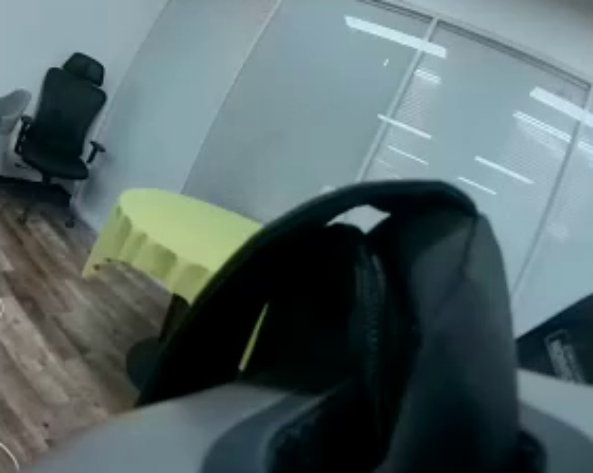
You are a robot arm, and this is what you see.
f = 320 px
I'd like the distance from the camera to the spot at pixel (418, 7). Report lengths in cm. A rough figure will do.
Approximately 166 centimetres.
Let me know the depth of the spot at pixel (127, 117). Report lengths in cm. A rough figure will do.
Close to 248 centimetres.
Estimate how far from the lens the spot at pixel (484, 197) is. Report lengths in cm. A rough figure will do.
Approximately 159 centimetres.
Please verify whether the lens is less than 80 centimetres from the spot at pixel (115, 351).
nope
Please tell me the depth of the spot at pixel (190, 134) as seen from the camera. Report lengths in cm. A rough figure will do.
Estimated at 224 centimetres.
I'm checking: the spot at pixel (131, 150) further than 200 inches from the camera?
nope
